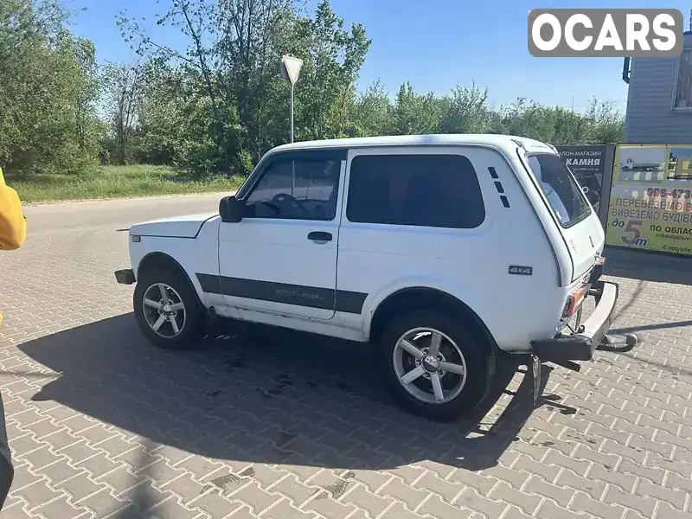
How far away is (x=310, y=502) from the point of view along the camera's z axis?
297 centimetres

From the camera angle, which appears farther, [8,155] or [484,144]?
[8,155]

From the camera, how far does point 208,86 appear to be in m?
26.6

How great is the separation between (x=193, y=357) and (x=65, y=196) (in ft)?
55.1

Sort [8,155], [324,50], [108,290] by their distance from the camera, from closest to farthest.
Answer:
[108,290]
[8,155]
[324,50]

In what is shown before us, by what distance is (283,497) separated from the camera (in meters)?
3.00

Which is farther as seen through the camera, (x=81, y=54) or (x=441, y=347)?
(x=81, y=54)

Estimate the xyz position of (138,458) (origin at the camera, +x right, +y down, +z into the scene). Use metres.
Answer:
(-1.24, 1.19, 3.36)

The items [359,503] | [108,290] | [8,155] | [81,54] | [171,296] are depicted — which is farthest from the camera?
[81,54]

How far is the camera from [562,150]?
10.6m

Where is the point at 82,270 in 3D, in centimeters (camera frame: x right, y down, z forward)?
(-407, 17, 866)

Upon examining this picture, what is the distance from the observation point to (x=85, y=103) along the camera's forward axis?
27.8 m

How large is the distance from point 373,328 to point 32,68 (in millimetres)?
20799

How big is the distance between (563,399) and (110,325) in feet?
14.8

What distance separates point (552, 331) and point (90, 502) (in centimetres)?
280

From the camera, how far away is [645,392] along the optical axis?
440 cm

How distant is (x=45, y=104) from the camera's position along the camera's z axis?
69.9 feet

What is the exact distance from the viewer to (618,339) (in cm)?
452

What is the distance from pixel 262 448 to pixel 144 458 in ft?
2.31

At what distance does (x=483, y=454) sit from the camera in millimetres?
3451

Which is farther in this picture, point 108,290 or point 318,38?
point 318,38

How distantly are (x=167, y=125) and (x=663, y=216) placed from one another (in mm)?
33781

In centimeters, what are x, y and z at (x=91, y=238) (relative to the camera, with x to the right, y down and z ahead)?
(-537, -45, 1182)
